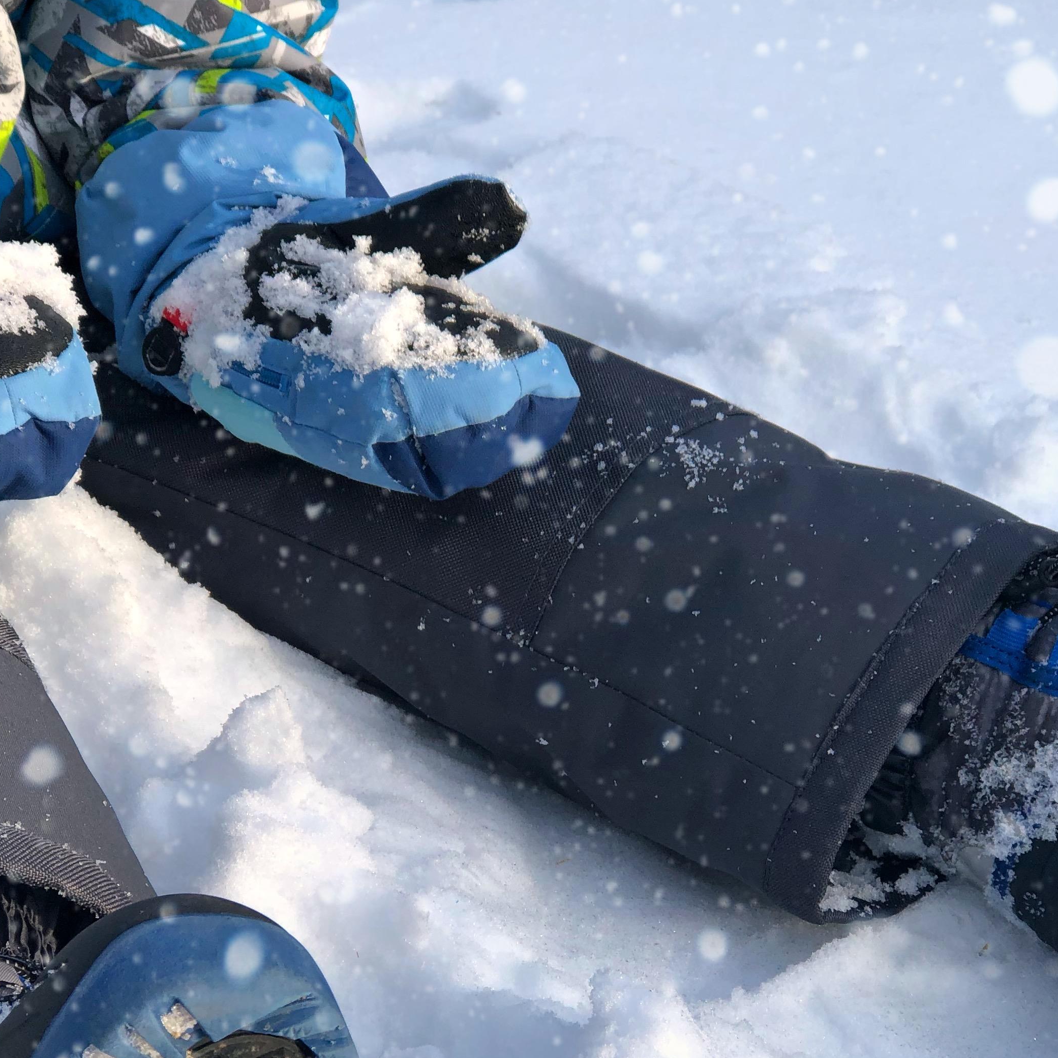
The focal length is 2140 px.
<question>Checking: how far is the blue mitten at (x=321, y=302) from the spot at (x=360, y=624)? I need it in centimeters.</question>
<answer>Around 11.3 cm, point to point.</answer>
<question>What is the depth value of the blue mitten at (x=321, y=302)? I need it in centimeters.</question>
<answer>It's about 71.3 cm away.</answer>
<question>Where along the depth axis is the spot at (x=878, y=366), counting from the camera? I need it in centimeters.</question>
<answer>Depth: 94.1 cm.</answer>
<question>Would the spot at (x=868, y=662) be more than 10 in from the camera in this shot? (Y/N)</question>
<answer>Y</answer>
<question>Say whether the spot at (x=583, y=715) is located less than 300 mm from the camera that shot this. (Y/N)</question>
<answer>N</answer>
